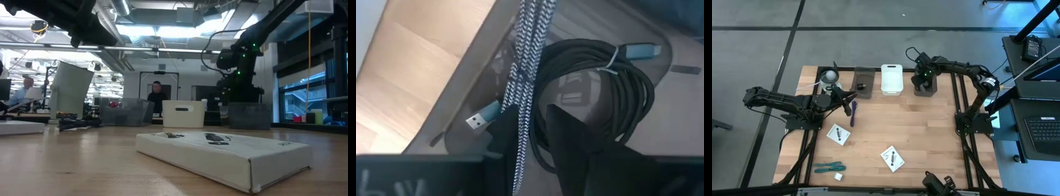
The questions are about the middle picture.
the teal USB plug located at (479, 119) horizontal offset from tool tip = left by 34 millimetres
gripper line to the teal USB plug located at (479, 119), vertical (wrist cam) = down by 27 millimetres
